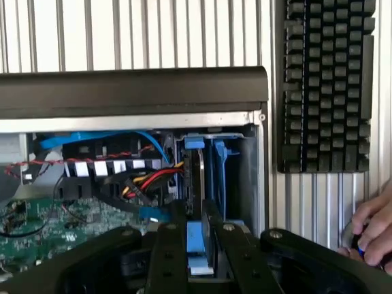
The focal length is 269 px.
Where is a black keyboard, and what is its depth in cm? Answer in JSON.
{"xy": [327, 69], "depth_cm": 35.9}
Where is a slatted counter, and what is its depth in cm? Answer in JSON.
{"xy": [113, 15], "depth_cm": 38.0}
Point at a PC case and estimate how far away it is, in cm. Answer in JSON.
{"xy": [113, 92], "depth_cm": 21.2}
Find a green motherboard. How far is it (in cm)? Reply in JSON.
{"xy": [25, 228], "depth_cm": 37.0}
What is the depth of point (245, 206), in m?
0.267
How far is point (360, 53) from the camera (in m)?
0.360
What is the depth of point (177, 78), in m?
0.214
